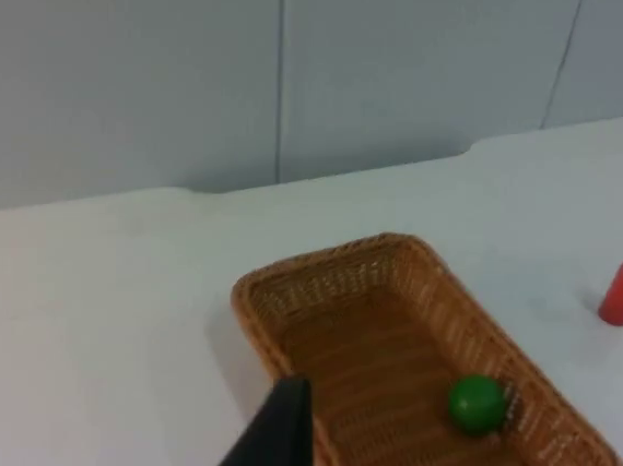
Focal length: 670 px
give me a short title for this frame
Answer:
Basket on a white table
Compared to the ball at (478, 404), how much farther from the lens is the basket at (336, 255) (centimetres)? Tell me briefly.
Answer:
My estimate is 11.1 centimeters.
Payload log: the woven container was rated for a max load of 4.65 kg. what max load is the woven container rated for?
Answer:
4.65 kg
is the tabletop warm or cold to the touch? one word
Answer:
Unknown
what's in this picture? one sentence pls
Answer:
A brown woven basket with a round green object inside sits on a white surface, with part of a red object at the right edge and a grey panelled backdrop behind.
